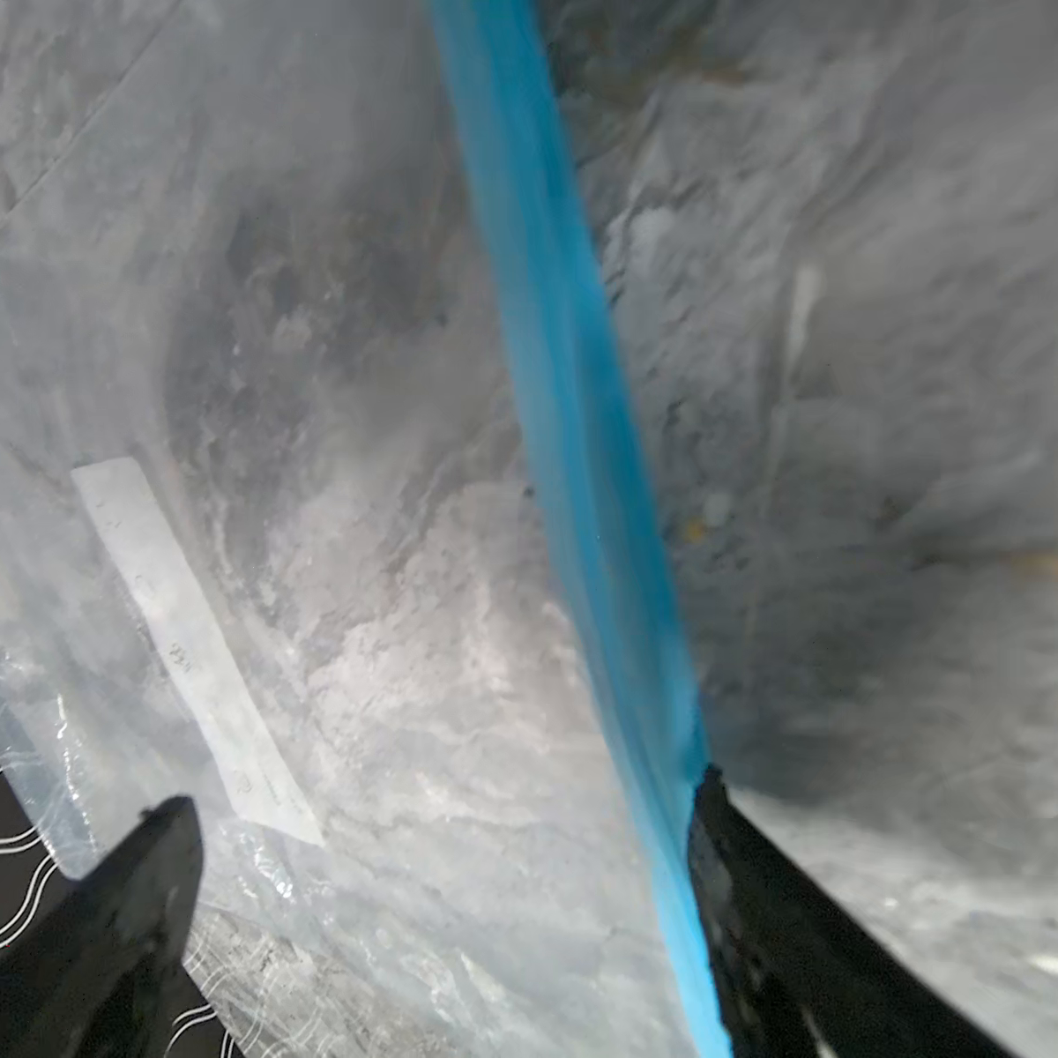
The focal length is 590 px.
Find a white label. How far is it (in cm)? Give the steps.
Position in the image: (135, 531)
Edges: (101, 463), (283, 831)
Size in pixels = √((283 − 101)² + (831 − 463)²) = 411 px
Physical size ≈ 14.1 cm
Distance = focal length × physical size / size in pixels = 590 × 14.1 / 411 = 20.2 cm
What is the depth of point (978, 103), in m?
0.06
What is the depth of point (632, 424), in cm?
8.5
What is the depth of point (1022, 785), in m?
0.08
